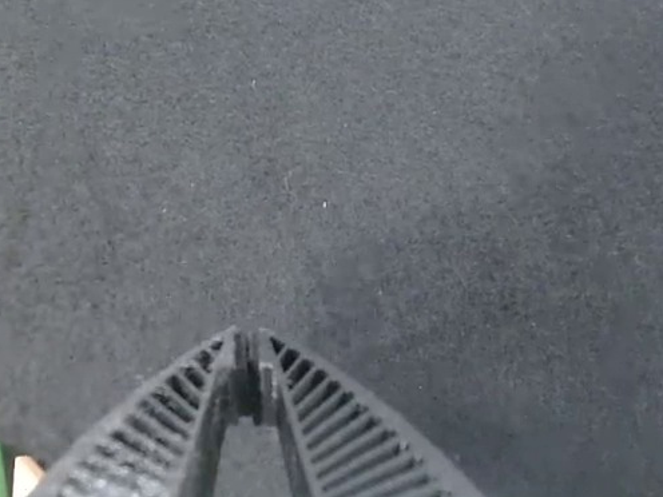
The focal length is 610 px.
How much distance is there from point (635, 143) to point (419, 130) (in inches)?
2.47

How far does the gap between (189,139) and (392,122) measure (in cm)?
6.4

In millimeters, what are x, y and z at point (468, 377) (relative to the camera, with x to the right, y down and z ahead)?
(37, 35, 166)

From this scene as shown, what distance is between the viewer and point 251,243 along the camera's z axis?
0.180 meters

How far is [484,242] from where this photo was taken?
0.178 meters

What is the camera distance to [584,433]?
161 mm

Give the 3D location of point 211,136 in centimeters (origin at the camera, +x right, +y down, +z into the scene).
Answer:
(-3.8, -3.5, 19.2)

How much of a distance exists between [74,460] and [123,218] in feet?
0.357

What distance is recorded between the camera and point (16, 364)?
0.561 feet

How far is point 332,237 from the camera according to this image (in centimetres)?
18.0

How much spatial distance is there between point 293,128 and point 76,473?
0.131 m

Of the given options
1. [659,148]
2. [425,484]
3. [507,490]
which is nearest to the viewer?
[425,484]

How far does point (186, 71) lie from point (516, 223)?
0.378ft

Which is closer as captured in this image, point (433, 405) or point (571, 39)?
point (433, 405)

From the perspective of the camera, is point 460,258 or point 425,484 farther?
point 460,258

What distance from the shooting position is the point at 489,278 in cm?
17.4

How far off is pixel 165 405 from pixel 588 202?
13.5cm

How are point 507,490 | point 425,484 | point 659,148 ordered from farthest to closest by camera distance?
point 659,148
point 507,490
point 425,484

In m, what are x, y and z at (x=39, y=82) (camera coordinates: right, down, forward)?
(-0.098, -0.056, 0.200)

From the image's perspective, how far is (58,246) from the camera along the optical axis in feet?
0.596

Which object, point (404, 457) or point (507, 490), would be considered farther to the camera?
point (507, 490)

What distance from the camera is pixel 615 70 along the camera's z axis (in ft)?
0.636

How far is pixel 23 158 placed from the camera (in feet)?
0.628
